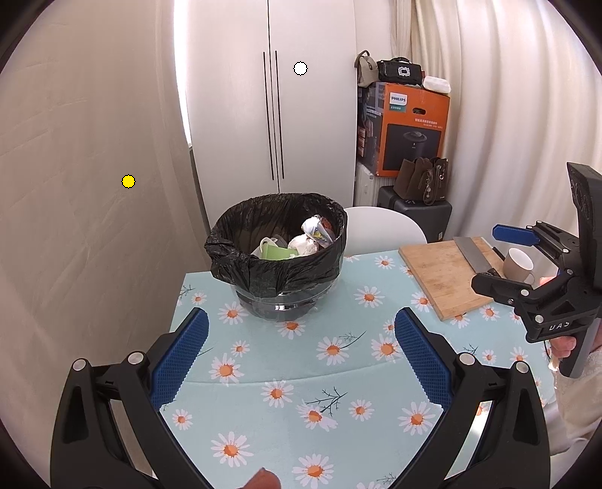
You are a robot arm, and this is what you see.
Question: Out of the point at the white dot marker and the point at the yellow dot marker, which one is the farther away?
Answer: the point at the white dot marker

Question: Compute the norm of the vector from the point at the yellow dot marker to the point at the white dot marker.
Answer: 104.1 cm

